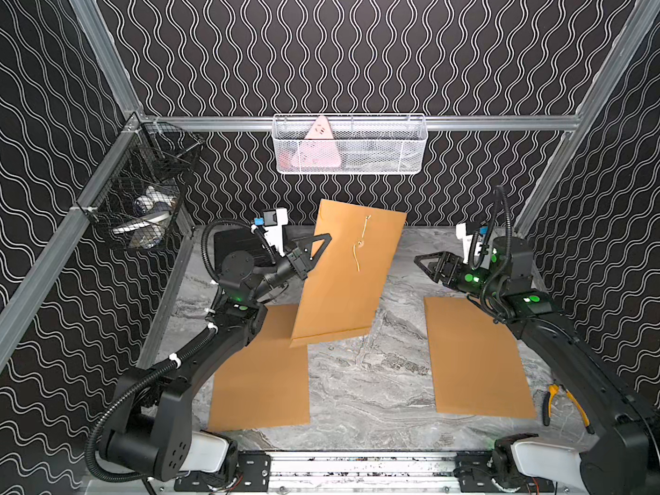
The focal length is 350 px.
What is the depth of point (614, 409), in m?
0.434
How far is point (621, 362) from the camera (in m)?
0.812
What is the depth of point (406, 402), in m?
0.858
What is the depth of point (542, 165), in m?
1.070
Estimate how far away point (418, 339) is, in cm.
96.1
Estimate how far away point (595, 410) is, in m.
0.458
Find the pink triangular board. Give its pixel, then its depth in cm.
(318, 149), 87.9 cm
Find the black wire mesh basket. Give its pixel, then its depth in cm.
(135, 202), 85.6 cm
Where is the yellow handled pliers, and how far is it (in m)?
(546, 416), 0.820 m
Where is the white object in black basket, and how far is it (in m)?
(153, 208), 0.882 m
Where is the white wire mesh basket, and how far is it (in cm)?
(400, 146), 87.2 cm
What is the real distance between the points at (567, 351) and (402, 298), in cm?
56.1
